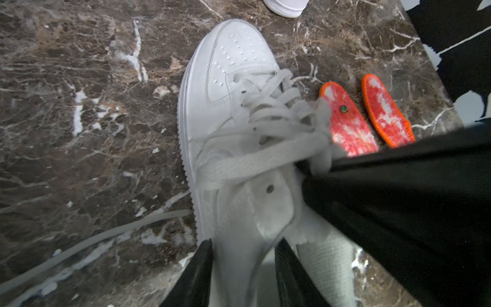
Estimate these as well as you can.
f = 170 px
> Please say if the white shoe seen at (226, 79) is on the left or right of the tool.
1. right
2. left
2.
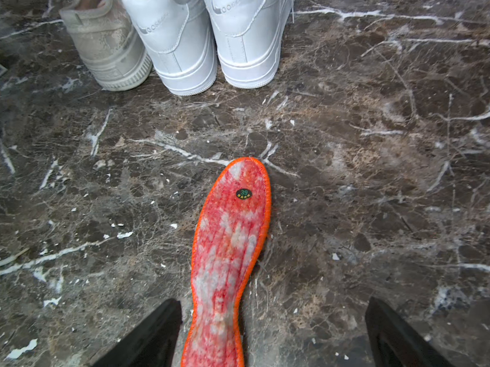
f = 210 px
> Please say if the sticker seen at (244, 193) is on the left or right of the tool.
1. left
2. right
1.
